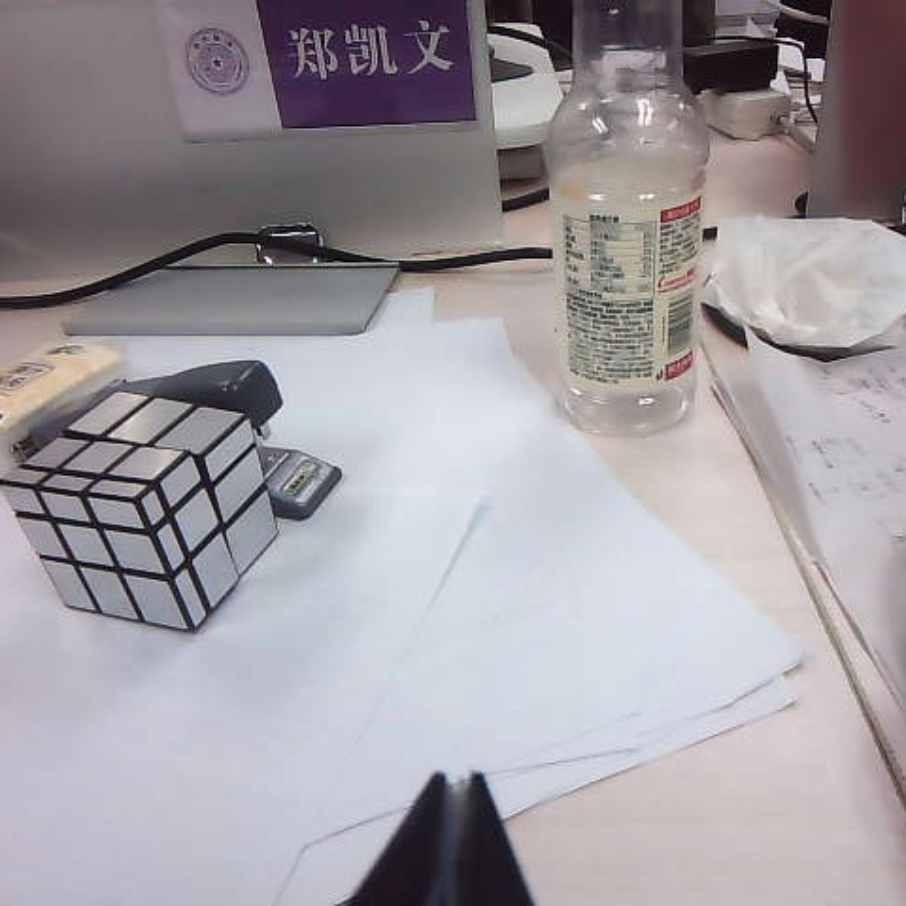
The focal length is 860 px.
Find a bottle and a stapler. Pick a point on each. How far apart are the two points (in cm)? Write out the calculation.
Bottle: at (625, 229), depth ≈ 33.4 cm
Stapler: at (233, 395), depth ≈ 33.0 cm
Offset in the image plane ≈ 16.5 cm
Depth offset = 33.4 - 33.0 = 0.4 cm
Distance = √(offset in the image plane² + depth offset²) = √(16.5² + 0.4²) = 16.5 cm
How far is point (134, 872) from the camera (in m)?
0.23
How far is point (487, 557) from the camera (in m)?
0.32
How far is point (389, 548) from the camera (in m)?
0.33
